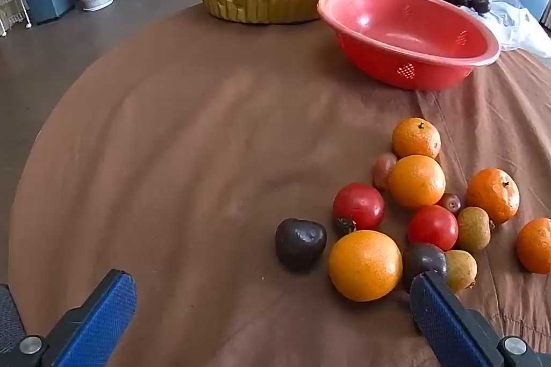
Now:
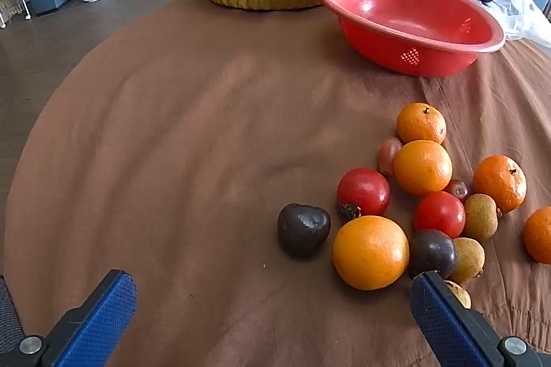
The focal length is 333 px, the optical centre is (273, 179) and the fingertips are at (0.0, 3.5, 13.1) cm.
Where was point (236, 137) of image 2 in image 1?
[235, 152]
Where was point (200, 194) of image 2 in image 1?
[200, 209]
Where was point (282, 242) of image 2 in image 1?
[280, 255]
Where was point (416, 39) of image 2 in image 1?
[412, 54]
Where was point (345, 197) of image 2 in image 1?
[341, 212]
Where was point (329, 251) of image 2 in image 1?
[325, 264]
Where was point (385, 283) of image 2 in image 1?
[379, 295]
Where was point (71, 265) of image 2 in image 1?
[74, 278]
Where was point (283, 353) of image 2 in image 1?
[281, 362]
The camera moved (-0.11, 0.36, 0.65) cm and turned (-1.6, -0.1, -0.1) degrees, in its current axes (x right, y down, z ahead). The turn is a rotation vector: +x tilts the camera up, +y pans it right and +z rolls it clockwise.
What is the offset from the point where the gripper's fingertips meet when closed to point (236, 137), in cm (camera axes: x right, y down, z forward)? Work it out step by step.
In image 1: (235, 152)
Lens distortion: small
With the camera's turn undone = (235, 152) rotated by (1.6, 0.1, 0.1) degrees = (236, 143)
Parallax in y = 143 - 137 = 6 px, too small to triangulate
Depth by eye ≈ 24.1 cm
Right of the camera = (x - centre x) * depth / focal length = (236 - 273) * 24.1 / 333 = -2.7 cm
Down from the camera = (y - centre y) * depth / focal length = (137 - 179) * 24.1 / 333 = -3.0 cm
Offset = (right, down, depth) - fingertips = (-2.7, -3.0, 24.1) - (0.0, 3.5, 13.1) = (-2.7, -6.5, 11.0) cm
Would closing now pinch that exact spot? no
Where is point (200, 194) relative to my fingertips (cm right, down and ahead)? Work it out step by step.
In image 1: (200, 209)
Lens distortion: small
With the camera's turn undone = (200, 209) rotated by (1.6, 0.1, 0.1) degrees = (201, 200)
Parallax in y = 200 - 194 = 6 px, too small to triangulate
Depth by eye ≈ 21.0 cm
Right of the camera = (x - centre x) * depth / focal length = (200 - 273) * 21.0 / 333 = -4.6 cm
Down from the camera = (y - centre y) * depth / focal length = (194 - 179) * 21.0 / 333 = 0.9 cm
Offset = (right, down, depth) - fingertips = (-4.6, 0.9, 21.0) - (0.0, 3.5, 13.1) = (-4.6, -2.6, 7.9) cm
Would closing now pinch that exact spot? no
